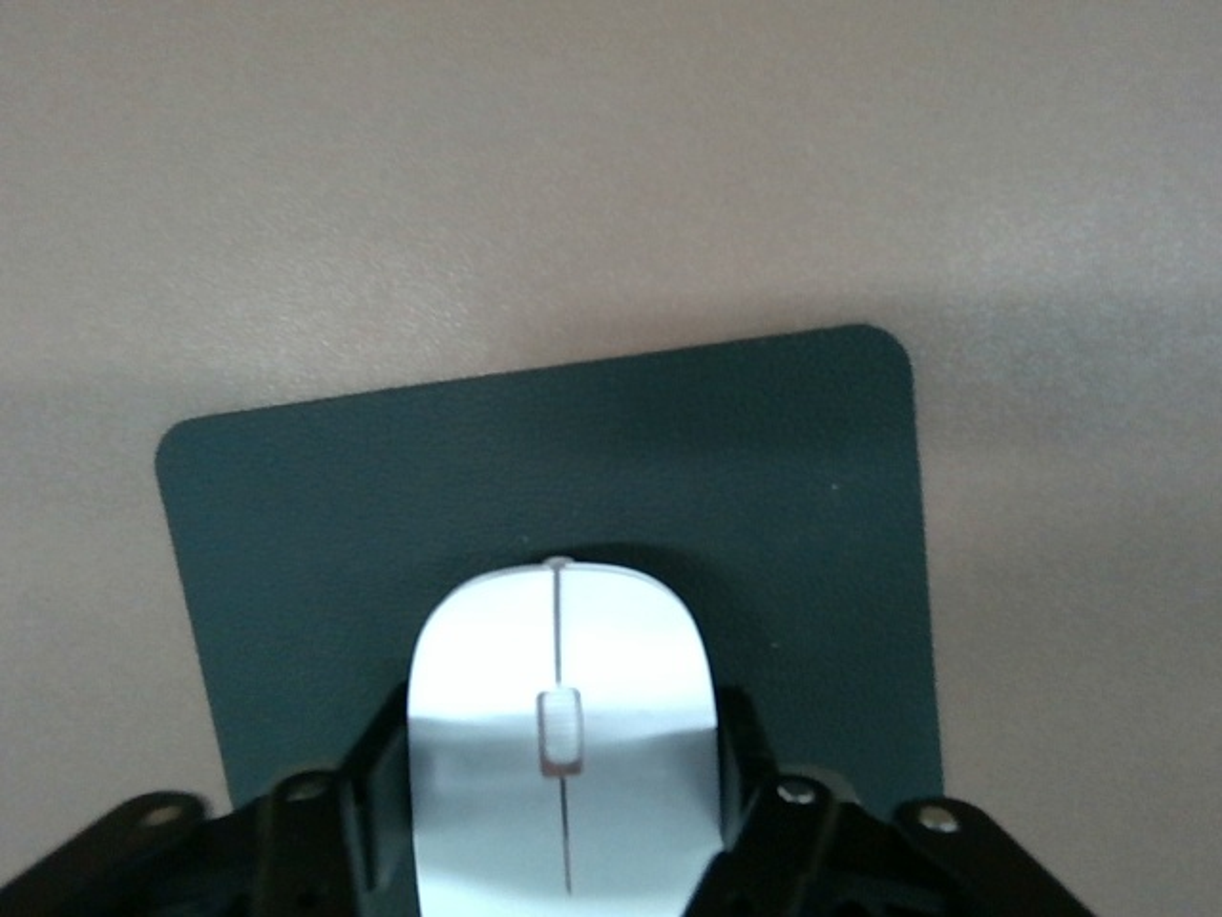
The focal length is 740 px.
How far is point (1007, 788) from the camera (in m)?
0.165
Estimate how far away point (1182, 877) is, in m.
0.166
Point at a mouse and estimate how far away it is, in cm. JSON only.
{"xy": [566, 784], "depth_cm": 13.4}
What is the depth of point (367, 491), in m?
0.159
